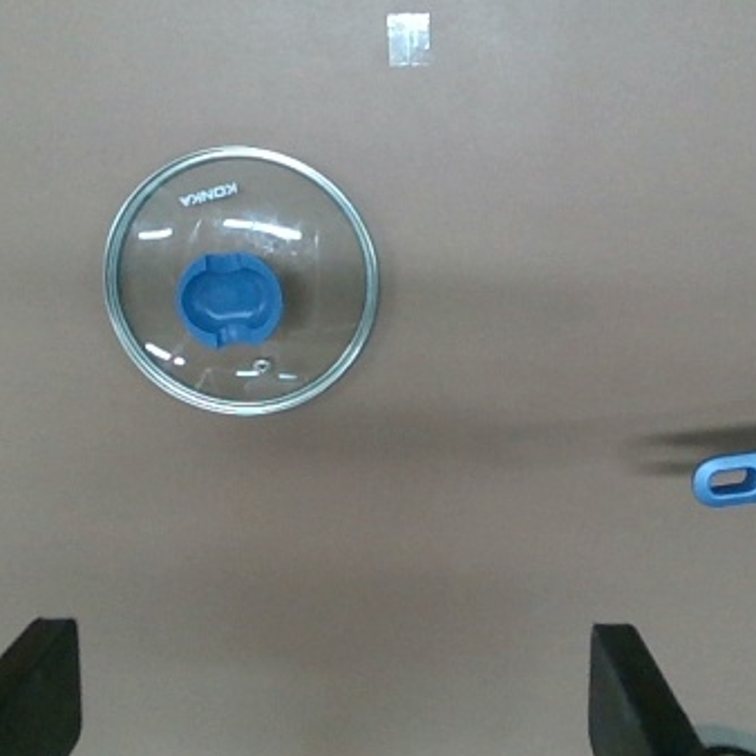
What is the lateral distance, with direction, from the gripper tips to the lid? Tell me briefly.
7.8 centimeters left.

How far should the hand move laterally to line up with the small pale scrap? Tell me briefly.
Best guess: 1.9 centimeters right.

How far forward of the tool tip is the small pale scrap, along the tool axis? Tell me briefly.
37.0 centimeters along the approach axis.

